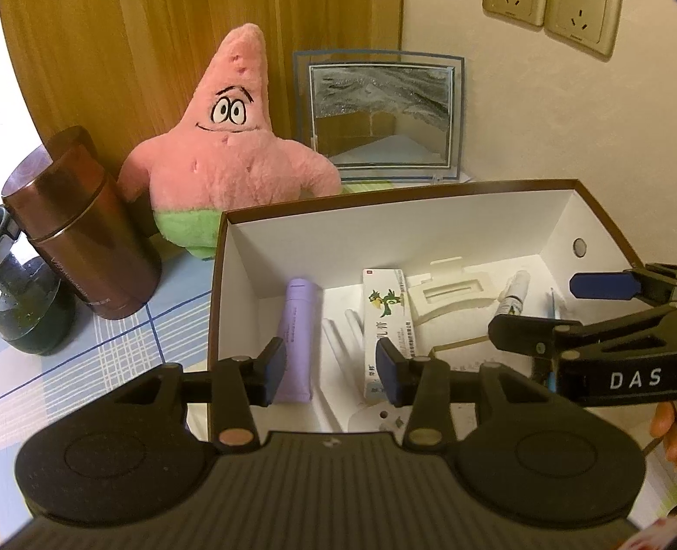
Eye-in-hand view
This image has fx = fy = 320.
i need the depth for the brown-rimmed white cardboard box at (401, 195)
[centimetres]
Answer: roughly 24.1 centimetres
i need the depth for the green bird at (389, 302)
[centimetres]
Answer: roughly 26.7 centimetres
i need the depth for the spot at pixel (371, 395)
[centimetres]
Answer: roughly 21.7 centimetres
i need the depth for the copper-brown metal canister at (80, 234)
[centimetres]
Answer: roughly 21.9 centimetres
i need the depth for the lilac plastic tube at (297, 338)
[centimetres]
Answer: roughly 26.5 centimetres
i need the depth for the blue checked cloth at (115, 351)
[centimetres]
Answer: roughly 27.9 centimetres
